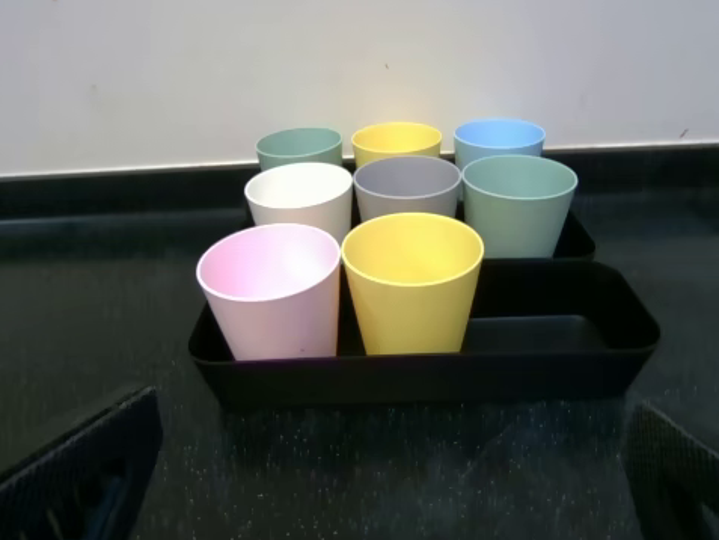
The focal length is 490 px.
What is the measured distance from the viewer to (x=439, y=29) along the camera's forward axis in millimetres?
423

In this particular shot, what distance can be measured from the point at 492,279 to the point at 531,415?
92 mm

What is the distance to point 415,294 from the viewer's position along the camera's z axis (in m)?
0.235

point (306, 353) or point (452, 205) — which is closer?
point (306, 353)

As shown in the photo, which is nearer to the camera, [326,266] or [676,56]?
[326,266]

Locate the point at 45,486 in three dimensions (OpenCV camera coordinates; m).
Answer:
(-0.043, 0.029, 0.066)

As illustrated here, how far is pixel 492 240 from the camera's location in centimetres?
33.1

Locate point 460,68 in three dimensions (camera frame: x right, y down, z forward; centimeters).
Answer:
(9.2, -18.2, 43.9)

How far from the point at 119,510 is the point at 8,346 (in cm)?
34.6

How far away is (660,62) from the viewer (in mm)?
439

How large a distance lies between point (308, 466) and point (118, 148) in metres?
0.391

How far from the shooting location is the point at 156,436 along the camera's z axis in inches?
3.83

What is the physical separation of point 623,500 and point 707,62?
41.6 cm

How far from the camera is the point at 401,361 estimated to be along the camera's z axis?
260 millimetres

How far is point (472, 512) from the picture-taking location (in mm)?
228

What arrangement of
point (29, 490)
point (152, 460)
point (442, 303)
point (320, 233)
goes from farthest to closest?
point (320, 233) → point (442, 303) → point (152, 460) → point (29, 490)

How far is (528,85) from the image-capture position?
17.60 inches

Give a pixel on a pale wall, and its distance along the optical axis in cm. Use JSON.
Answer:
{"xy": [377, 59], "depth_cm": 43.5}
